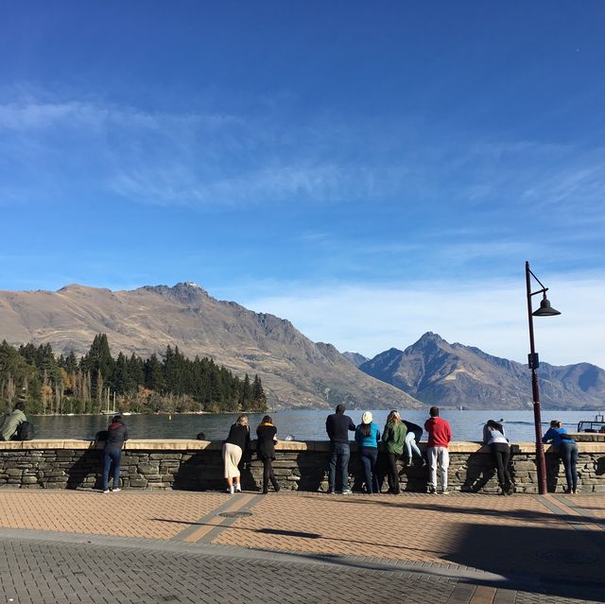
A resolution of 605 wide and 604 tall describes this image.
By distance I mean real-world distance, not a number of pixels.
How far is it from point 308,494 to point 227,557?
5809mm

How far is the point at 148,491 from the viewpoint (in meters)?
15.0

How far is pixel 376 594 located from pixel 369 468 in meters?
7.50

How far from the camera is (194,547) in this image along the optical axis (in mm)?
9344

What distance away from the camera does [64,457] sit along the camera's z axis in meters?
15.5

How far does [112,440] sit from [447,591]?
9.75 metres

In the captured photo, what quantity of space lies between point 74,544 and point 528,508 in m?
9.04

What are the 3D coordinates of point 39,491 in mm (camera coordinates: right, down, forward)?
(-6413, 4605, 14883)

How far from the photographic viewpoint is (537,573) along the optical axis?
322 inches

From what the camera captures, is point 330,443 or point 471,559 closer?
point 471,559

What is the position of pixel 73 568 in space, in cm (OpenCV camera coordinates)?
(-303, 352, 808)

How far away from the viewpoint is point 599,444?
1515 centimetres

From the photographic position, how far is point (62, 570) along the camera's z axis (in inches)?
314

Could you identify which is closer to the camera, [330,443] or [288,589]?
[288,589]

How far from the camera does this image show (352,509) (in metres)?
12.7

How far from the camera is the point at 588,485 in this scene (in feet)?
49.5

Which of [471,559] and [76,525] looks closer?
[471,559]

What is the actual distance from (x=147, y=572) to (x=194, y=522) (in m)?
3.28

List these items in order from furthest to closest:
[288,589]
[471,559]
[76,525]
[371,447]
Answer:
[371,447] → [76,525] → [471,559] → [288,589]

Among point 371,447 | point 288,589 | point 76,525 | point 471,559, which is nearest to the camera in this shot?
point 288,589

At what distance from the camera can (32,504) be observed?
12953mm

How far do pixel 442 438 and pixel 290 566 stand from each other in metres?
7.14

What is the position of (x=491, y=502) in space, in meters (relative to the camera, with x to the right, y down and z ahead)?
(4.20, 4.47, 13.62)
